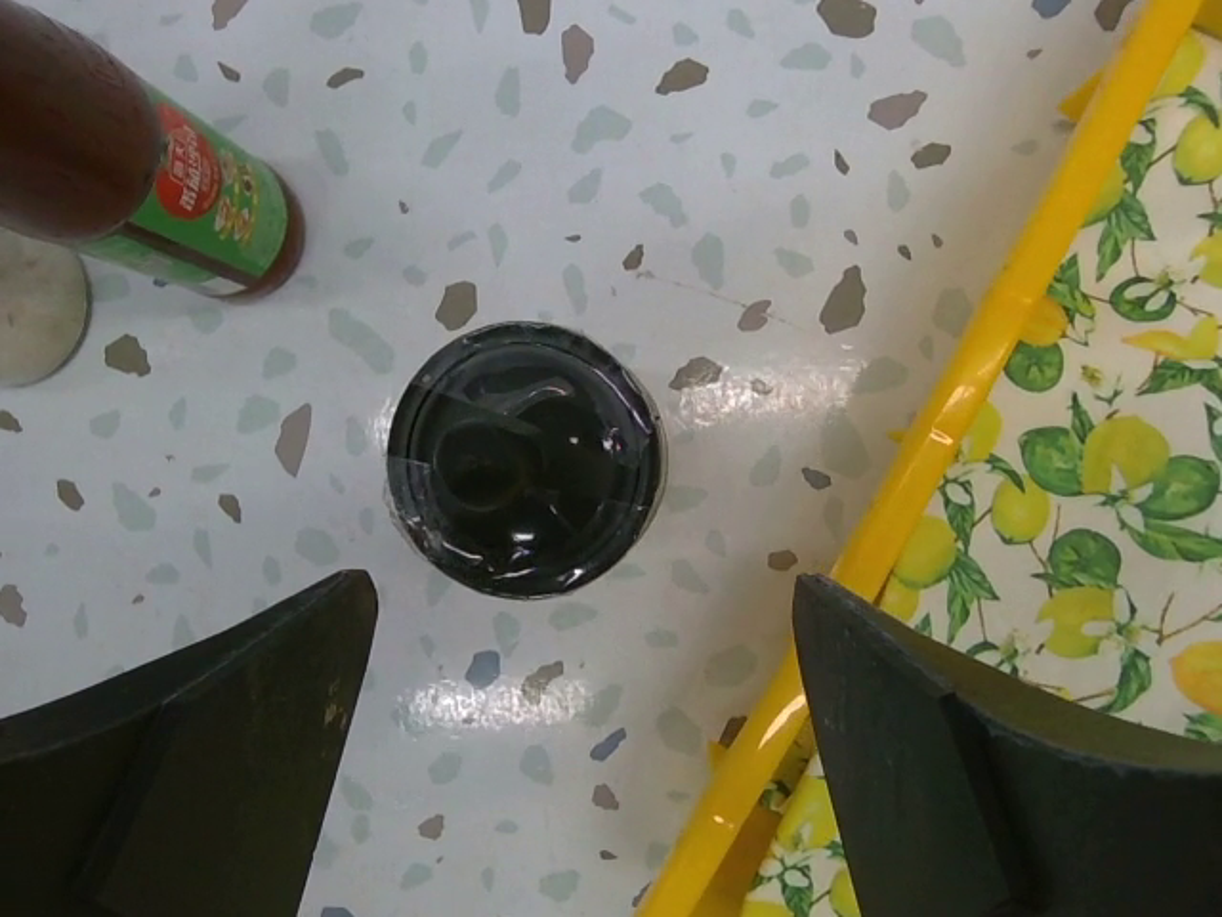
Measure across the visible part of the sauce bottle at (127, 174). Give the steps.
Physical size ≈ 4.8 cm
Edge pixels: (88, 253), (166, 97)
Apparent size = √((166 - 88)² + (253 - 97)²) = 174 px
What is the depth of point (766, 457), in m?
0.27
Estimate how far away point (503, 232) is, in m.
0.27
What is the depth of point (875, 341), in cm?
26.5
